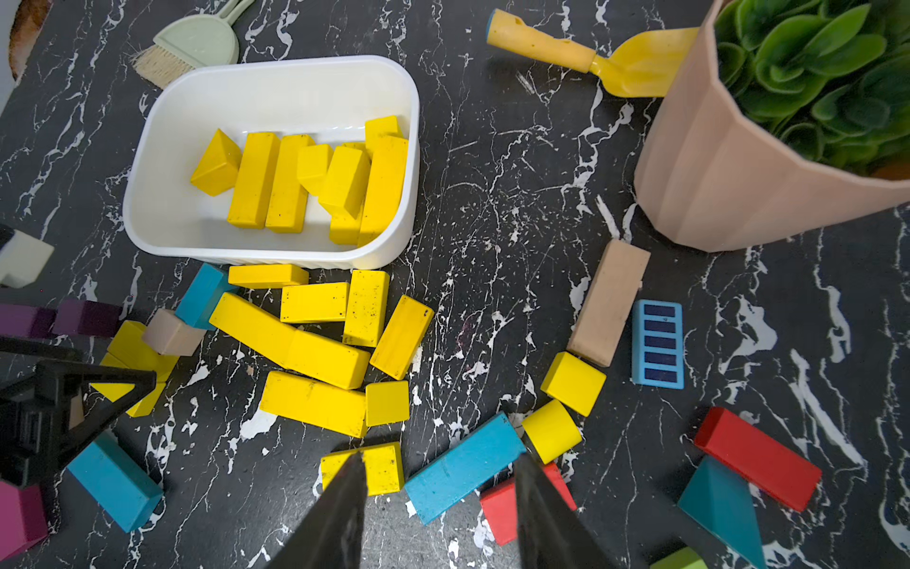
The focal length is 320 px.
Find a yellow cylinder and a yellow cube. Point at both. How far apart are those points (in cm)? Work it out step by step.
Yellow cylinder: pixel (552, 431), depth ≈ 21.7 cm
Yellow cube: pixel (573, 384), depth ≈ 21.9 cm
Gap across the image ≈ 3.3 cm
Depth gap = 21.9 - 21.7 = 0.2 cm
Distance = √(gap across the image² + depth gap²) = √(3.3² + 0.2²) = 3.3 cm
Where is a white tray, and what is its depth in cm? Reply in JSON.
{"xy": [276, 74], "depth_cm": 27.8}
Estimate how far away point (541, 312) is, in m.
0.261
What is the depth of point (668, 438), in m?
0.230
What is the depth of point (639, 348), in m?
0.232
